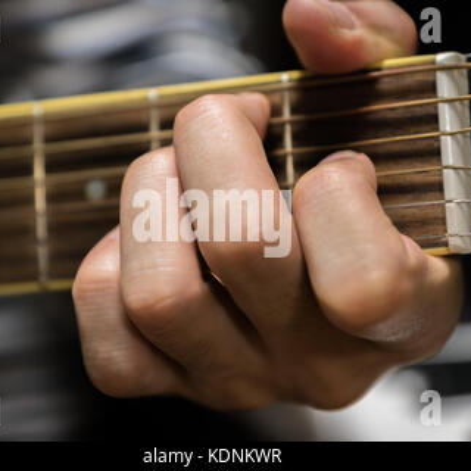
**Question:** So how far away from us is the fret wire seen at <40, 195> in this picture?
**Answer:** 20.5 centimetres

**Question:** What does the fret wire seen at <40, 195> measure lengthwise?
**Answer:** 4.7 centimetres

